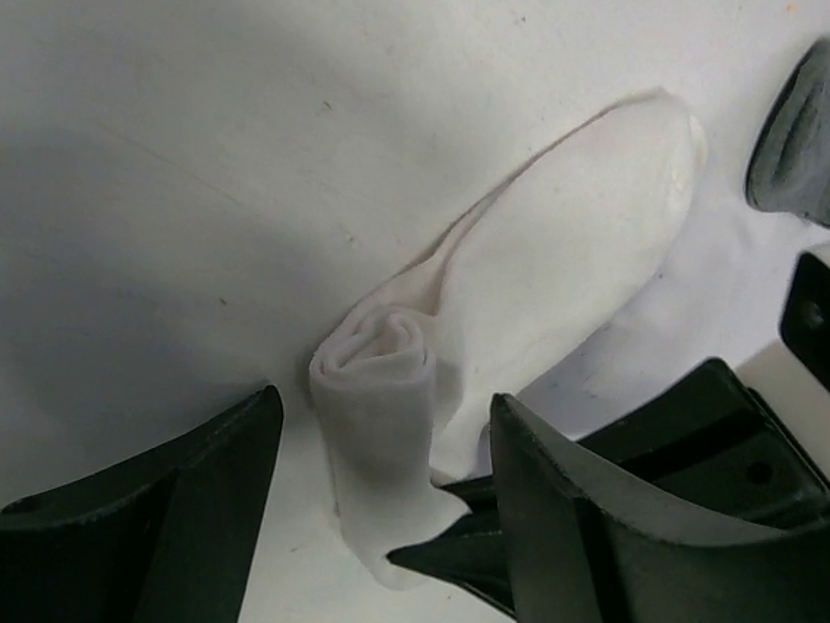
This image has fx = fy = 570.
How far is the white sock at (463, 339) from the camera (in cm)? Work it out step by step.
Real span ≈ 17.9 cm
Endpoints: (336, 501), (659, 92)
Apparent span = √((659 - 336)² + (501 - 92)²) = 521 px
Depth = focal length · real span / apparent span = 570 · 17.9 / 521 = 19.6 cm
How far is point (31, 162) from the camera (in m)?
0.093
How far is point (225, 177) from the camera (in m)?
0.115
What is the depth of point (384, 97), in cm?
13.0
